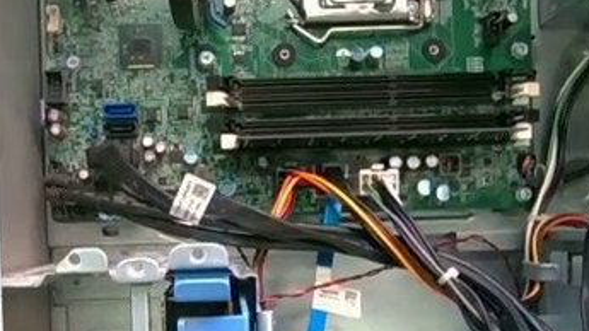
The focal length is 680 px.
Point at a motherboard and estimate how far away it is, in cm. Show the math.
Location: (272, 2)
Endpoints: (45, 22), (530, 22)
Size in the image = 530 - 45 = 485 px
True size ≈ 24.1 cm
Distance = focal length · true size / size in the image = 680 · 24.1 / 485 = 33.8 cm
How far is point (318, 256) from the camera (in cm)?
30.0
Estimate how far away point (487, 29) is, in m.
0.329
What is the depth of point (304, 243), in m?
0.283
